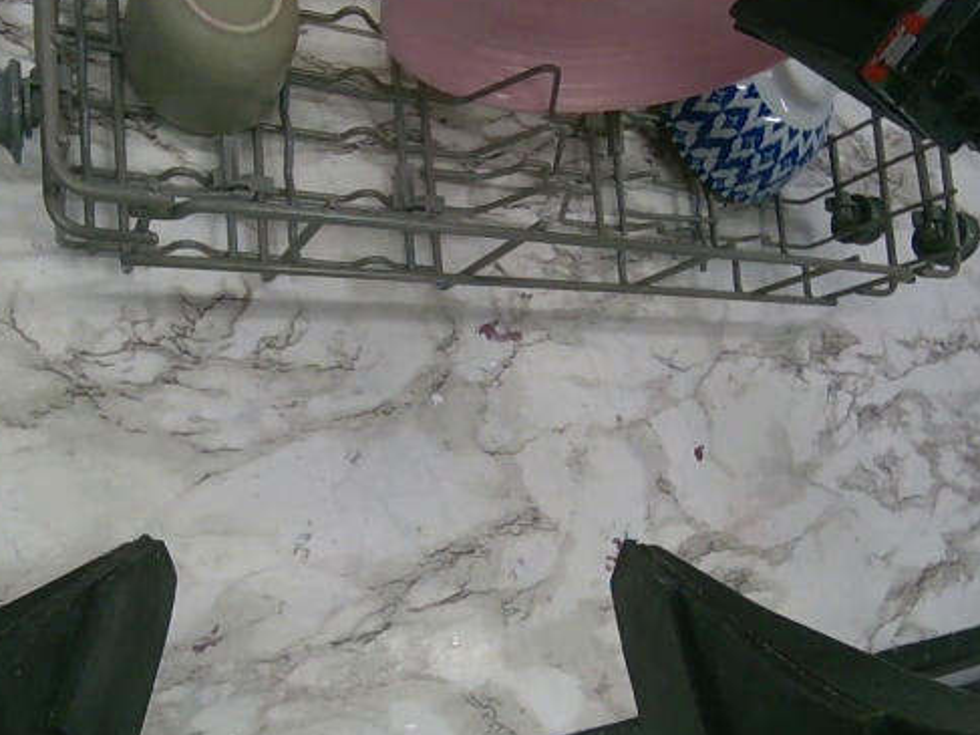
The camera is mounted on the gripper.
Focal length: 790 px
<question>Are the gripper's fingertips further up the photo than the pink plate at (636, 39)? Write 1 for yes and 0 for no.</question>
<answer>0.</answer>
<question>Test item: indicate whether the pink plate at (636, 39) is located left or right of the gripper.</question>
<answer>Right.</answer>
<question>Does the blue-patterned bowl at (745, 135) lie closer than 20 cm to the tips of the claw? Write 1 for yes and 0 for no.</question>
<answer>0</answer>
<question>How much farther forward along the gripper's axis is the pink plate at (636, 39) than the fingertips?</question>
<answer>12.0 in.</answer>
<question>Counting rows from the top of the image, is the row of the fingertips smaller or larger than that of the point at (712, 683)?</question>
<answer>Smaller.</answer>
